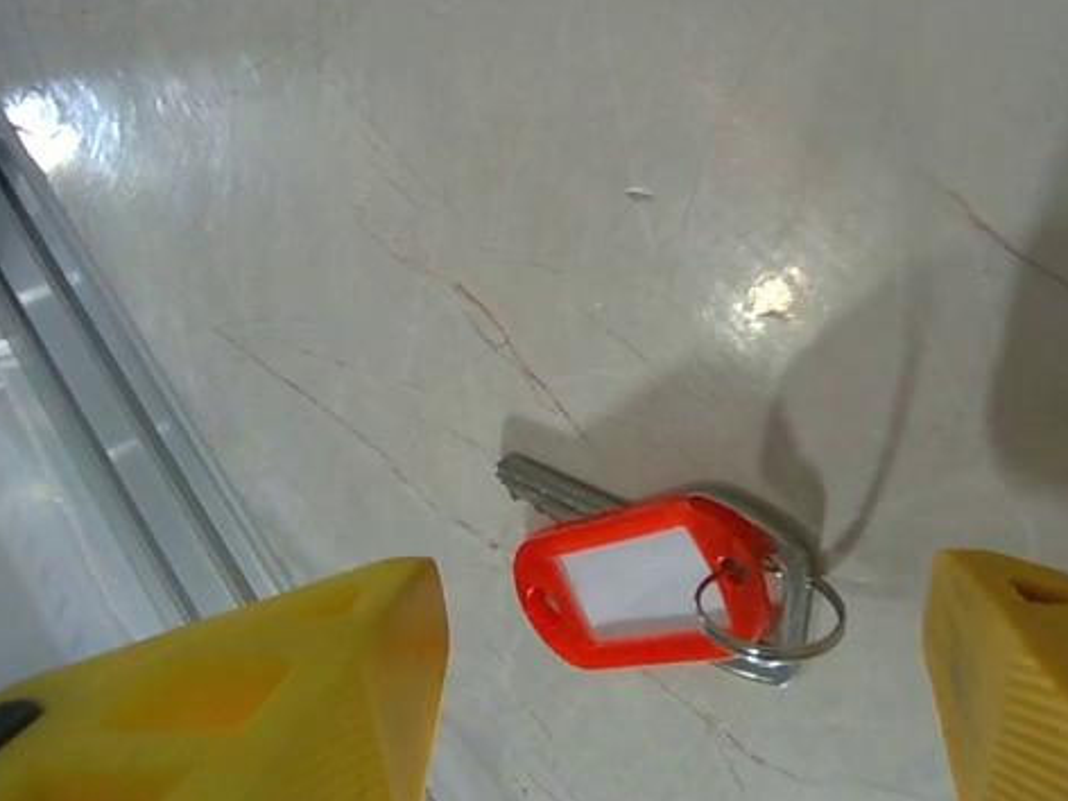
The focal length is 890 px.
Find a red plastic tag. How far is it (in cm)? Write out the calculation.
Position in the image: (605, 582)
Edges: (638, 505), (651, 663)
Size in the image = sqrt((651 - 638)^2 + (663 - 505)^2) = 159 px
Actual size ≈ 2.3 cm
Depth = focal length * actual size / size in the image = 890 * 2.3 / 159 = 12.9 cm
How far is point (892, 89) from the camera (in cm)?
9.3
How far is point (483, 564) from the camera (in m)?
0.147
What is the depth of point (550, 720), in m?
0.145
